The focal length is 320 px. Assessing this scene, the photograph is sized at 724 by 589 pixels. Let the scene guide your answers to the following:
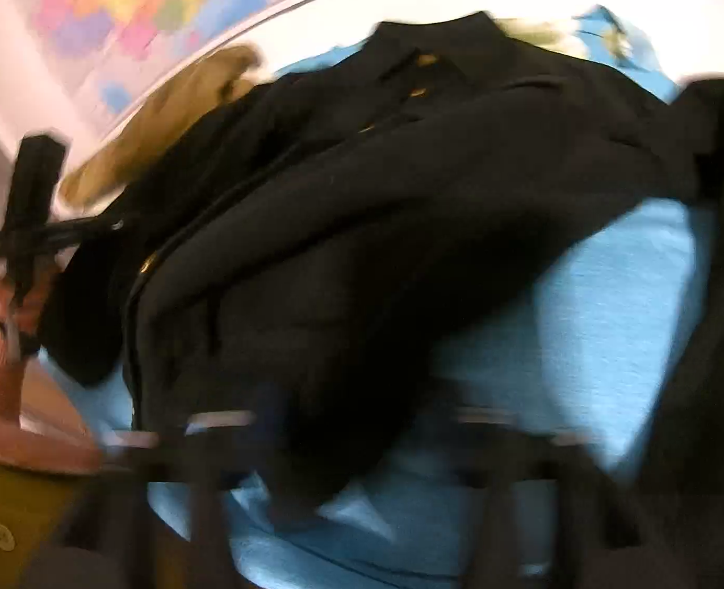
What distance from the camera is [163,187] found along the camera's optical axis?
220 mm

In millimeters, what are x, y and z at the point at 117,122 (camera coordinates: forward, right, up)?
(573, -639, 445)

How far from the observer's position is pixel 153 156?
28.2cm

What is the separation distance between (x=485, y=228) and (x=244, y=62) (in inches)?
16.89

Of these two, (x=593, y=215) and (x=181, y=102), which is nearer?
(x=593, y=215)

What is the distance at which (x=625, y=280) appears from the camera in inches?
4.17

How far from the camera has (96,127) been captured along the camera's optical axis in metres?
0.594

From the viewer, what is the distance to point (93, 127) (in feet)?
1.955

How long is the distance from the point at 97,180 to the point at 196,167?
280 mm

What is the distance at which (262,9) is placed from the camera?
0.328m

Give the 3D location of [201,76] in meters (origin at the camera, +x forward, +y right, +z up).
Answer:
(0.289, -0.193, 0.262)

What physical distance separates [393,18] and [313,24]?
12.1 centimetres

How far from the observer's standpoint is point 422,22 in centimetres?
31.6

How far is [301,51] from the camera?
0.392 metres

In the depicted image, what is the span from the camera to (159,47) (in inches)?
15.32

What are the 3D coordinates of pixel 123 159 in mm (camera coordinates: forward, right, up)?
(291, -294, 163)

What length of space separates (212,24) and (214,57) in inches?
6.30

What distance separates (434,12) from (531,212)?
38.2 cm
